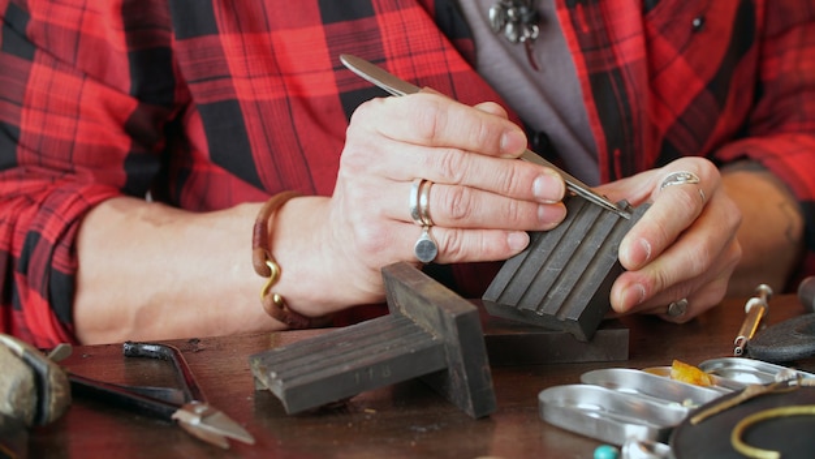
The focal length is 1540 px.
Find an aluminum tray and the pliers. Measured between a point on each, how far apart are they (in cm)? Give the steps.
Aluminum tray: at (608, 414), depth ≈ 58.9 cm
Pliers: at (165, 398), depth ≈ 60.7 cm
Gap across the image ≈ 17.2 cm
Depth gap = 60.7 − 58.9 = 1.8 cm
Distance = √(gap across the image² + depth gap²) = √(17.2² + 1.8²) = 17.3 cm
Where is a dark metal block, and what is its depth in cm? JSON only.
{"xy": [389, 352], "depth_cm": 59.4}
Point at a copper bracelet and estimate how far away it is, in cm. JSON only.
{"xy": [272, 266], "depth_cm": 79.1}
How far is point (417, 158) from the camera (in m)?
0.701
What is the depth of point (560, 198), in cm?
68.7
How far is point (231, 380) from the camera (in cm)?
64.5
